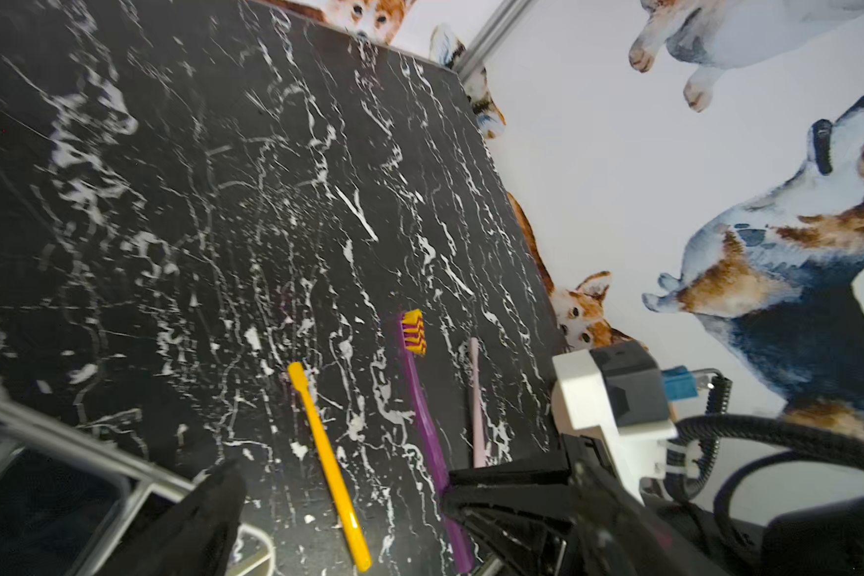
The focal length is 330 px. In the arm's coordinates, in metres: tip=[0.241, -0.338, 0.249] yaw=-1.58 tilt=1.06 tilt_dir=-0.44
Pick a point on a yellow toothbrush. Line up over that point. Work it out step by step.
Yellow toothbrush: at (296, 371)
Going straight down, the gripper lands at: (238, 466)
Gap right in the image ≈ 0.030 m
Gap up in the image ≈ 0.072 m
Image right, in the arm's axes = (cos(yaw), sin(yaw)) = (cos(-1.58), sin(-1.58)) = (-0.009, -1.000)
Image up, in the arm's axes = (-sin(yaw), cos(yaw)) = (1.000, -0.009)
Move = gap right × image right + gap up × image up = 0.030 × (-0.009, -1.000) + 0.072 × (1.000, -0.009) = (0.072, -0.031) m
New position = tip + move = (0.241, -0.338) + (0.072, -0.031) = (0.313, -0.369) m
Length of the move = √(0.072² + (-0.031)²) = 0.078 m
Lined up before moving (within 0.02 m)? 0.078 ≥ 0.02, so no
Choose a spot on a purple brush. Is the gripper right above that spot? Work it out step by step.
Purple brush: at (411, 340)
Going straight down, the gripper lands at: (238, 466)
Gap right in the image ≈ 0.159 m
Gap up in the image ≈ 0.122 m
Image right, in the arm's axes = (cos(yaw), sin(yaw)) = (cos(-1.58), sin(-1.58)) = (-0.009, -1.000)
Image up, in the arm's axes = (-sin(yaw), cos(yaw)) = (1.000, -0.009)
Move = gap right × image right + gap up × image up = 0.159 × (-0.009, -1.000) + 0.122 × (1.000, -0.009) = (0.121, -0.160) m
New position = tip + move = (0.241, -0.338) + (0.121, -0.160) = (0.362, -0.498) m
Length of the move = √(0.121² + (-0.160)²) = 0.201 m
Lined up (within 0.02 m)? 0.201 ≥ 0.02, so no
